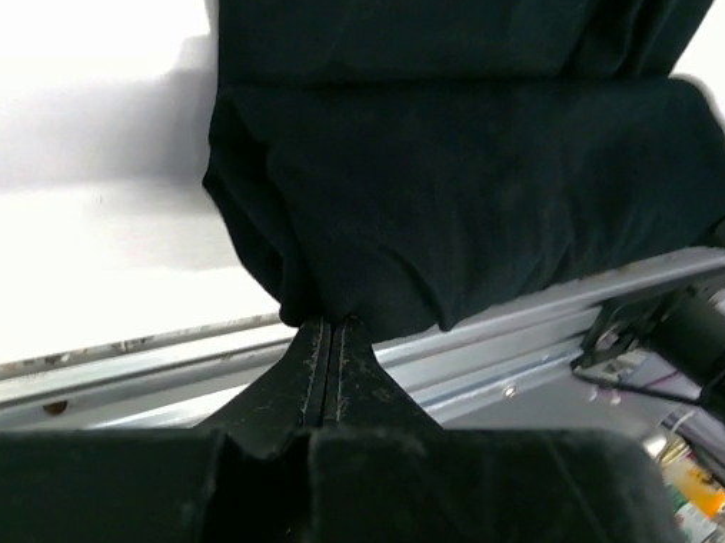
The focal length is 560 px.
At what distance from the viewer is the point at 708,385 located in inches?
16.89

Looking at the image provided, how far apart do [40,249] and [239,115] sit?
72 millimetres

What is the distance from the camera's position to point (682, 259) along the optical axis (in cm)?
46.2

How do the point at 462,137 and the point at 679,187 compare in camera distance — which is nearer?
the point at 462,137

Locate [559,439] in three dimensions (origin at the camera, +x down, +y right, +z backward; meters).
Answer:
(0.010, 0.012, -0.034)

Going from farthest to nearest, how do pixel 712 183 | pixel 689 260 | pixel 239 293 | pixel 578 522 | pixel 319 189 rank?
pixel 689 260 > pixel 712 183 > pixel 239 293 > pixel 319 189 > pixel 578 522

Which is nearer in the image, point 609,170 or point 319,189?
point 319,189

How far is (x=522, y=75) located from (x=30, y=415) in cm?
22.4

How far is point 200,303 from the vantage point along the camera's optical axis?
20.9 cm

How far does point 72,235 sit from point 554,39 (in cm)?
18.8

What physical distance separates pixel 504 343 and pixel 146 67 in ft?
0.938

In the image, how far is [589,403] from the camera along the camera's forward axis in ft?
1.762

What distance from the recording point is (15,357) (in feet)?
0.589

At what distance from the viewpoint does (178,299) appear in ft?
0.663

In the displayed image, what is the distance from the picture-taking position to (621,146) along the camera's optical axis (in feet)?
0.760

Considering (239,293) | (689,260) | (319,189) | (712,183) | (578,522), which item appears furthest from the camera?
(689,260)

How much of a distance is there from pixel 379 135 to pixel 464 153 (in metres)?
0.033

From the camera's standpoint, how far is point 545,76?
0.748 ft

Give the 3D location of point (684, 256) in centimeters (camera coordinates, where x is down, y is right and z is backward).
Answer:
(-1.2, 26.7, -46.2)

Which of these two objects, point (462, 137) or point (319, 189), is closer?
point (319, 189)

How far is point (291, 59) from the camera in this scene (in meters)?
0.163

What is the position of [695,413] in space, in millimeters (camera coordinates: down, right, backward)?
(183, 428, -718)

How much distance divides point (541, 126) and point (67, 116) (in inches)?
6.31
